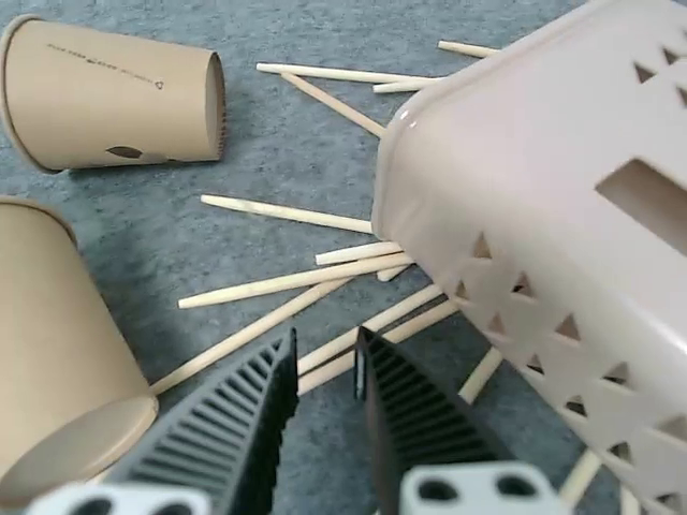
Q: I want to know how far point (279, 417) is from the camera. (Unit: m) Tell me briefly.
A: Looking through the camera, point (279, 417) is about 0.110 meters away.
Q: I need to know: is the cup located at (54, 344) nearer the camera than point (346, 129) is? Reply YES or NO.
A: YES
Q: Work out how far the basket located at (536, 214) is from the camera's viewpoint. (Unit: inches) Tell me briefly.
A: The camera sees the basket located at (536, 214) at a depth of 5.0 inches.
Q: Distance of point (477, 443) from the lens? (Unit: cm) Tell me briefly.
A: Looking through the camera, point (477, 443) is about 8.7 centimeters away.
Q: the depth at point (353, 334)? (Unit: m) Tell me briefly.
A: The distance between the lens and point (353, 334) is 0.195 meters.
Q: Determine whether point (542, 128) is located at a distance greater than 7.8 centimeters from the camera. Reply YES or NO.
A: YES
